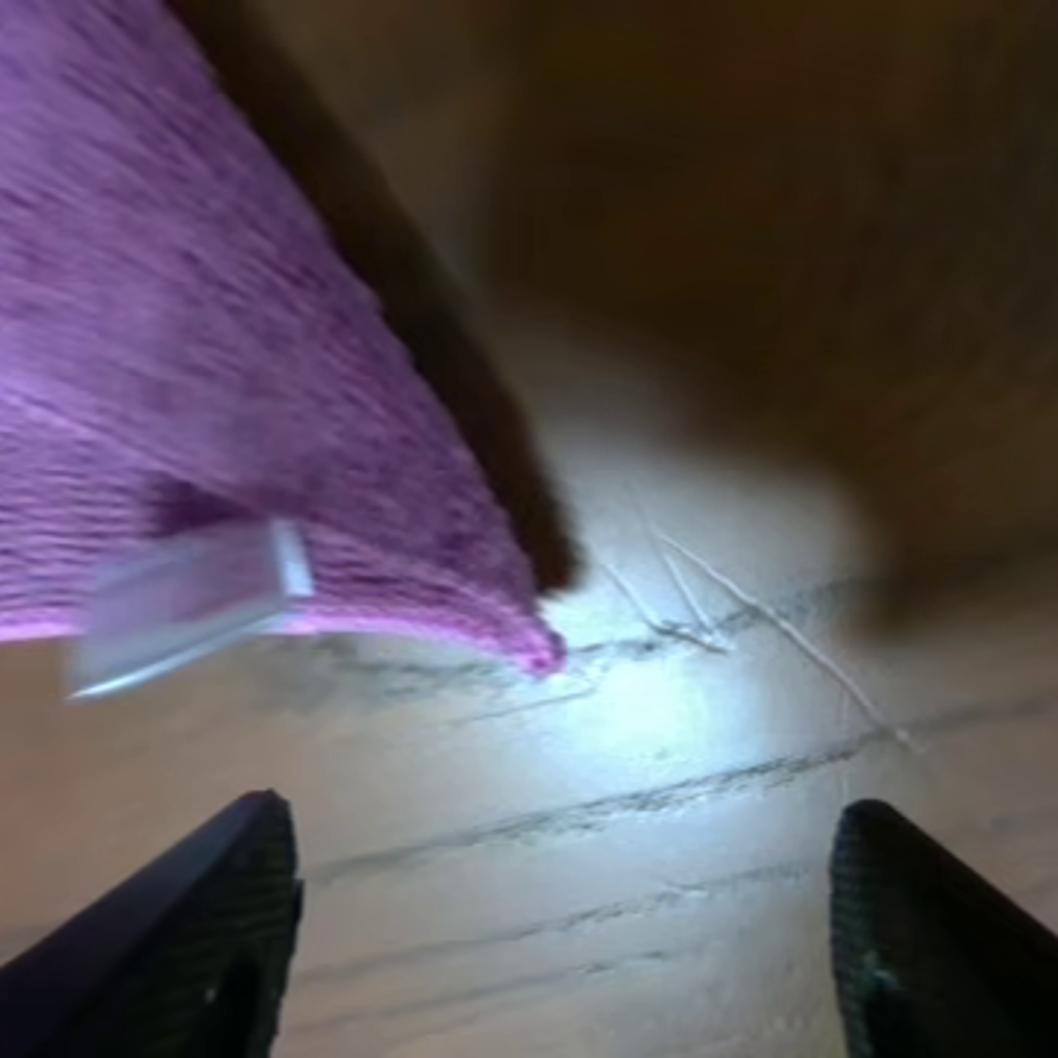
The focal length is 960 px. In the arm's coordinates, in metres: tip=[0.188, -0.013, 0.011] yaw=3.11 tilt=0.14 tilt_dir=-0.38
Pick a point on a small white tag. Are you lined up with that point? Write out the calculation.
Small white tag: at (204, 589)
Spot straight below the gripper: (587, 715)
Offset right in the picture ≈ -0.037 m
Offset up in the picture ≈ 0.026 m
Picture right, in the arm's axes = (cos(yaw), sin(yaw)) = (cos(3.11), sin(3.11)) = (-1.000, 0.032)
Picture up, in the arm's axes = (-sin(yaw), cos(yaw)) = (-0.032, -1.000)
Move = offset right * picture right + offset up * picture up = -0.037 * (-1.000, 0.032) + 0.026 * (-0.032, -1.000) = (0.036, -0.027) m
Goal = tip + move = (0.188, -0.013) + (0.036, -0.027) = (0.224, -0.040) m
Length of the move = sqrt(0.036^2 + (-0.027)^2) = 0.045 m
Lined up (within 0.02 m)? 0.045 >= 0.02, so no
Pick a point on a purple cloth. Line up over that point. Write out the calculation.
Purple cloth: at (10, 339)
Spot straight below the gripper: (587, 715)
Offset right in the picture ≈ -0.059 m
Offset up in the picture ≈ 0.049 m
Picture right, in the arm's axes = (cos(yaw), sin(yaw)) = (cos(3.11), sin(3.11)) = (-1.000, 0.032)
Picture up, in the arm's axes = (-sin(yaw), cos(yaw)) = (-0.032, -1.000)
Move = offset right * picture right + offset up * picture up = -0.059 * (-1.000, 0.032) + 0.049 * (-0.032, -1.000) = (0.057, -0.051) m
Goal = tip + move = (0.188, -0.013) + (0.057, -0.051) = (0.245, -0.064) m
Length of the move = sqrt(0.057^2 + (-0.051)^2) = 0.076 m
Lined up before the move (within 0.02 m)? 0.076 >= 0.02, so no
